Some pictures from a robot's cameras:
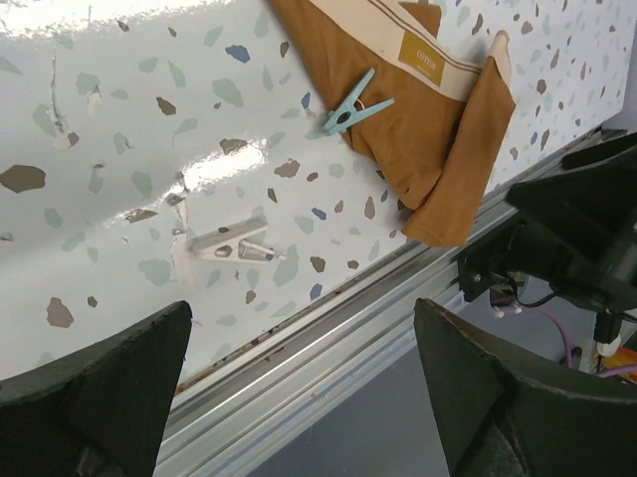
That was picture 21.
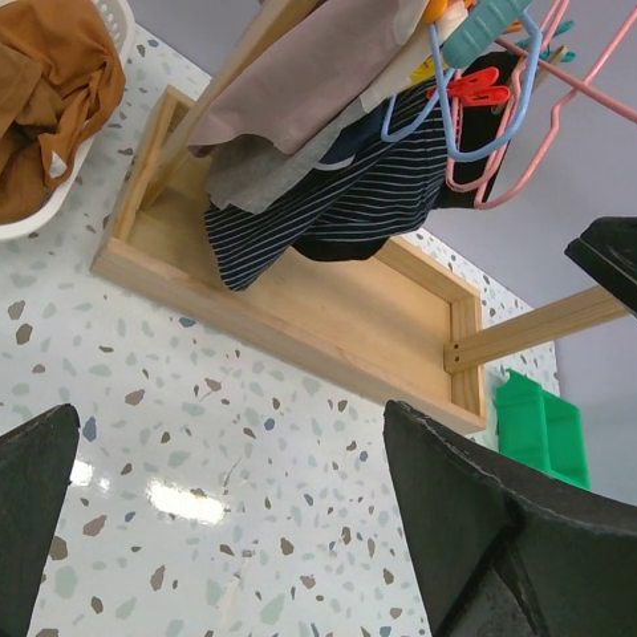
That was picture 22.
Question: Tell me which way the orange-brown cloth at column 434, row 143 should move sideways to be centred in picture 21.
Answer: Left

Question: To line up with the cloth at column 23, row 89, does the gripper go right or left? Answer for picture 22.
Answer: Left

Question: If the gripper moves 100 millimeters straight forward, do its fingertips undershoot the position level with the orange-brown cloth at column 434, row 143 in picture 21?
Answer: Yes

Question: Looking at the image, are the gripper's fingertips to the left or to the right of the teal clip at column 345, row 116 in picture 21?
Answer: Left

